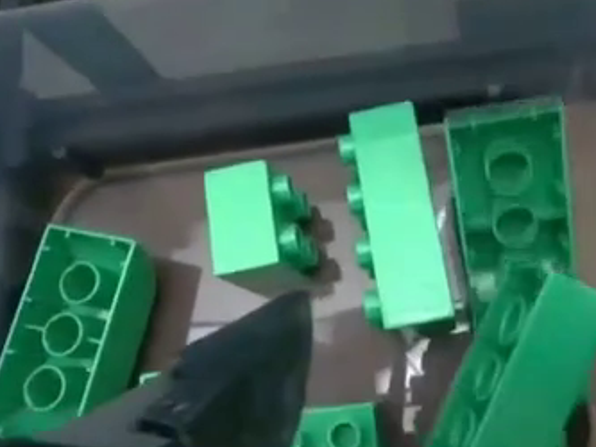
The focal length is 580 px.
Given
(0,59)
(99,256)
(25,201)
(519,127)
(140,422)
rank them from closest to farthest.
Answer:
(140,422), (519,127), (0,59), (99,256), (25,201)

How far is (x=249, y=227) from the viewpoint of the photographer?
164 millimetres

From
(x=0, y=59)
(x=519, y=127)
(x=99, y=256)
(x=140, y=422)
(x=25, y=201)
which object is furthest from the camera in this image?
(x=25, y=201)

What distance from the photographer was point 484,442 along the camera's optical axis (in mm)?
112

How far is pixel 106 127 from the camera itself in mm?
204

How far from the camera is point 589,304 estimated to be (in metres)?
0.106

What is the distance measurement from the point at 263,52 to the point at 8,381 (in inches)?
4.73

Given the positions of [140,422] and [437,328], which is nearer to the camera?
[140,422]

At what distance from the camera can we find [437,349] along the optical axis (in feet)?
0.567

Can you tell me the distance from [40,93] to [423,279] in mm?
123

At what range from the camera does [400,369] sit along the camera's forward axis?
0.577 ft

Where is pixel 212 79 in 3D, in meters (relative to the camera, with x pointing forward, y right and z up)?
(0.175, -0.024, 0.041)

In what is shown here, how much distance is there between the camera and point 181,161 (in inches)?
8.51

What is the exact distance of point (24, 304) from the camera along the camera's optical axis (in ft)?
0.624

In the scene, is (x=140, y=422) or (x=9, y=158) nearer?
(x=140, y=422)

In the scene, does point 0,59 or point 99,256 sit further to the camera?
point 99,256

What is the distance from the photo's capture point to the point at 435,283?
0.476 ft

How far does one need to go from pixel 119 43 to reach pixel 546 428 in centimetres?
13.8

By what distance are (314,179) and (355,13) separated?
6.9cm

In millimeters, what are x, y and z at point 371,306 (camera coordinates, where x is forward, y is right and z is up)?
(153, 20, -22)

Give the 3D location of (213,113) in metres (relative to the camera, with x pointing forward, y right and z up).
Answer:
(0.192, -0.025, 0.035)

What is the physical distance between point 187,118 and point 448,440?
0.128 meters

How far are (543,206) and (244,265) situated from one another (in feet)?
0.263
